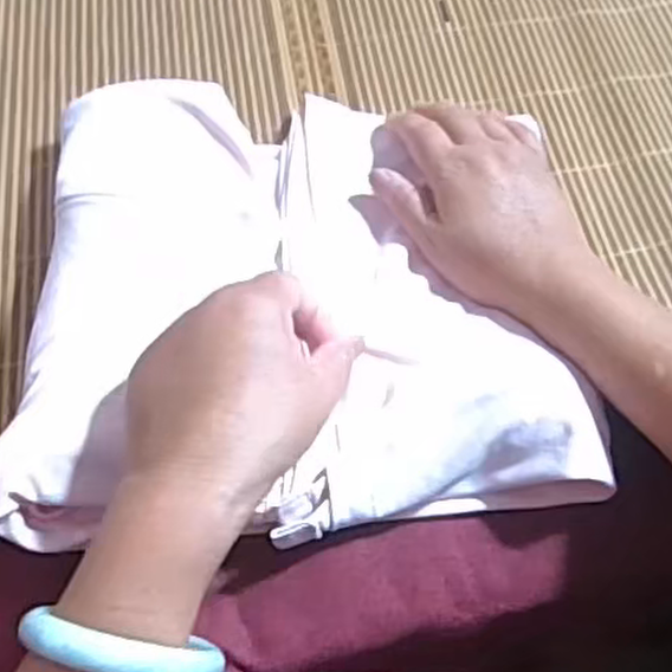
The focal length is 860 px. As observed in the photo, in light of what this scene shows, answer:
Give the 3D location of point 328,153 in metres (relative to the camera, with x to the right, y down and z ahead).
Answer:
(-0.003, -0.114, 0.533)

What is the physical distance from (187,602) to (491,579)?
0.162 m

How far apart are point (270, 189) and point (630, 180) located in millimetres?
230

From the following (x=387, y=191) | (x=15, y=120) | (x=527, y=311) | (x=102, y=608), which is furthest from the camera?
(x=15, y=120)

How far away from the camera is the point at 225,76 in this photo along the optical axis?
596 millimetres

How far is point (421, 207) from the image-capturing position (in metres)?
0.487

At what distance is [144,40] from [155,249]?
0.713 feet

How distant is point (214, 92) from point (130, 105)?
5.0 centimetres

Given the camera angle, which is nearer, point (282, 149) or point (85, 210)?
point (85, 210)

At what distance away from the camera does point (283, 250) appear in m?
0.486

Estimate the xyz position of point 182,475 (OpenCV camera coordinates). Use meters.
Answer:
(-0.056, 0.052, 0.341)

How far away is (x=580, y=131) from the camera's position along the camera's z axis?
21.79 inches

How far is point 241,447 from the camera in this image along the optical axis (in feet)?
1.138

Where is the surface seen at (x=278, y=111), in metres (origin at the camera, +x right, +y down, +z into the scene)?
(-0.036, -0.148, 0.568)

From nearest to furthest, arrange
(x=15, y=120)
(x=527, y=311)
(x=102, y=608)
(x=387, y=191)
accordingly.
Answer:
(x=102, y=608) < (x=527, y=311) < (x=387, y=191) < (x=15, y=120)

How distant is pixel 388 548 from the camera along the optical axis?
0.431 metres

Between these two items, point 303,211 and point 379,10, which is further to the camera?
point 379,10

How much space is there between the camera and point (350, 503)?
0.417 m

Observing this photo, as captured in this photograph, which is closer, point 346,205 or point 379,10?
point 346,205

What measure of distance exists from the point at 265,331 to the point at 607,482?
180 mm

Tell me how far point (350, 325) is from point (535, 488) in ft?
0.410

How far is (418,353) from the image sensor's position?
439 mm

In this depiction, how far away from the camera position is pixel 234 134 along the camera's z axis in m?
0.522
